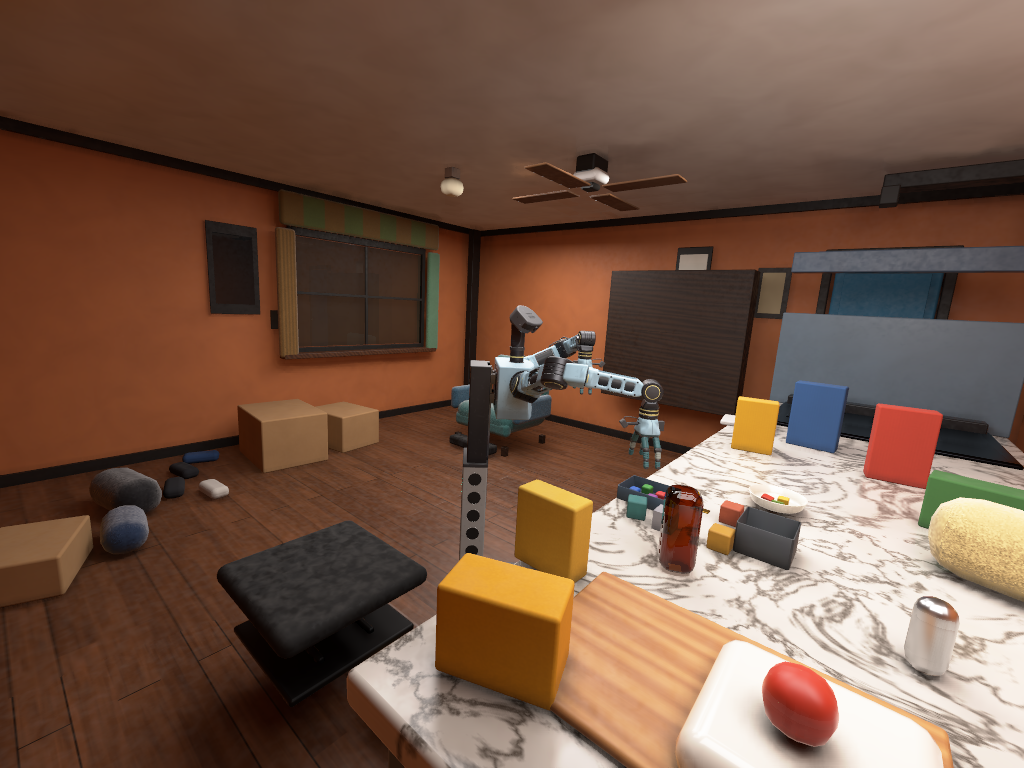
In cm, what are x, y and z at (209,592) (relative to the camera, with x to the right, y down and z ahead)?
(-160.4, 110.5, 233.0)

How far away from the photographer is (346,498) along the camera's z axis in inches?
138.02

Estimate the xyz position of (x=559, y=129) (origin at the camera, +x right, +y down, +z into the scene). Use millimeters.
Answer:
(302, -1616, 2790)

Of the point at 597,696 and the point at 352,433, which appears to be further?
the point at 352,433

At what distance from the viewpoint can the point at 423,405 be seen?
6.450m

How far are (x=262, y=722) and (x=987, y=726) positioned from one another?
2070 millimetres

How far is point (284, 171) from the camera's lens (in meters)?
4.097

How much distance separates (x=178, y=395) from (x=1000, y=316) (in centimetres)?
709.0

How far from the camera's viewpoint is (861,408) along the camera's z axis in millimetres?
3123

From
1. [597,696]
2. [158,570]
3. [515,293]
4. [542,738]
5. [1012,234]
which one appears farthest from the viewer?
[515,293]

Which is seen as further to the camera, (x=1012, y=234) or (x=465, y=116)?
(x=1012, y=234)

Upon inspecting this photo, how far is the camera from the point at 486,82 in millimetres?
2252

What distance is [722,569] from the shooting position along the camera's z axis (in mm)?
1153

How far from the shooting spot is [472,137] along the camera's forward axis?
3.005 metres

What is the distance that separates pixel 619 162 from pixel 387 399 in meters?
4.149

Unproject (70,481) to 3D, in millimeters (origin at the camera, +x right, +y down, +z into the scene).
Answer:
(-3552, 784, 3535)

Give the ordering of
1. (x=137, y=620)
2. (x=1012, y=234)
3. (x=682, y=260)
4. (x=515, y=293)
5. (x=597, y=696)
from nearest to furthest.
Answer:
(x=597, y=696) → (x=137, y=620) → (x=1012, y=234) → (x=682, y=260) → (x=515, y=293)

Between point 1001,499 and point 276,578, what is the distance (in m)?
2.436

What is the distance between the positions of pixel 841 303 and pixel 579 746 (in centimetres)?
457.2

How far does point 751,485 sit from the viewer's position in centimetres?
174.9

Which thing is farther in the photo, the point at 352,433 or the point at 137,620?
the point at 352,433

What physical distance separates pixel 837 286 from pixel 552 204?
2.857 metres

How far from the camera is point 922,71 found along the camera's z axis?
194.4 cm
